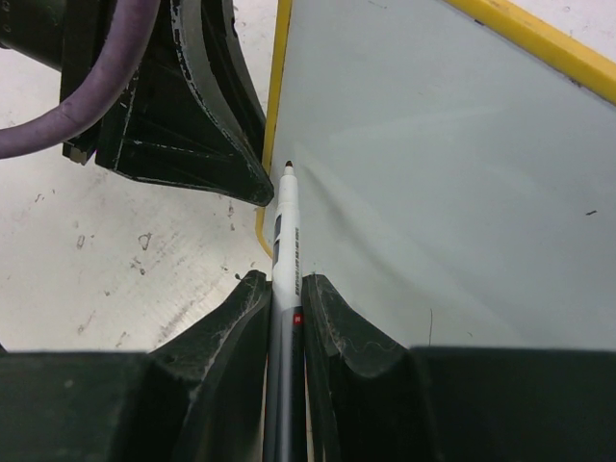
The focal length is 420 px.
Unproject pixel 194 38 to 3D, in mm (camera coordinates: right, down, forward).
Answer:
(-43, -73, 155)

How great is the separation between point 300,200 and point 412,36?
113 millimetres

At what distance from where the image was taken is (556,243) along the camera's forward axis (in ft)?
0.44

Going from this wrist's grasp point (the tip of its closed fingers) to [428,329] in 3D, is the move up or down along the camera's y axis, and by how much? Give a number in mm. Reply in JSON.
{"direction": "down", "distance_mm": 31}

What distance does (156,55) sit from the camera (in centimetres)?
15.9

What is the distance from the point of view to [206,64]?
0.17m

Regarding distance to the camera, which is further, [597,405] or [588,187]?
[588,187]

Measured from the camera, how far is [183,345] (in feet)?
0.26

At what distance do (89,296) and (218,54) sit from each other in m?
0.24

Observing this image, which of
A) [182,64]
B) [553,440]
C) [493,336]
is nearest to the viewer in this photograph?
[553,440]

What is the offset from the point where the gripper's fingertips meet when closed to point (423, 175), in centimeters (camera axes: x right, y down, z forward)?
(5.1, -3.8, 0.6)

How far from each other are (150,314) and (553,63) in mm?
304

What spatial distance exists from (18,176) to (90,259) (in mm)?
114

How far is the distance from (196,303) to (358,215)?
17.4 centimetres

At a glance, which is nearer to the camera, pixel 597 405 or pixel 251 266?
pixel 597 405

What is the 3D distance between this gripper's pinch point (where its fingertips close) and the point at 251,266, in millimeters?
170

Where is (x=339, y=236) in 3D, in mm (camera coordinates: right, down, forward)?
(16, 3, 218)

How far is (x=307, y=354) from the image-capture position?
10.8cm

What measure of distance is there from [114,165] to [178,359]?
148 millimetres

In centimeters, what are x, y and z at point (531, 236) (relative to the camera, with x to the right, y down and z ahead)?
(7.3, 0.2, 13.8)

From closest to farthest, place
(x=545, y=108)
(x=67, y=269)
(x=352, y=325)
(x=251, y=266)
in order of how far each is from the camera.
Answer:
(x=352, y=325), (x=545, y=108), (x=251, y=266), (x=67, y=269)

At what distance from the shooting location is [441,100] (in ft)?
0.43

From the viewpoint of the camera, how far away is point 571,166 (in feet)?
0.39

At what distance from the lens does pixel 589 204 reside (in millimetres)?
120

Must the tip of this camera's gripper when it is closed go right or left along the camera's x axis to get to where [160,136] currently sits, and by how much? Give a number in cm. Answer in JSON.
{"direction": "left", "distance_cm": 6.0}

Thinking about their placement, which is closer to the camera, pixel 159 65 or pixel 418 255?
pixel 159 65

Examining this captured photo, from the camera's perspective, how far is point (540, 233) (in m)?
0.14
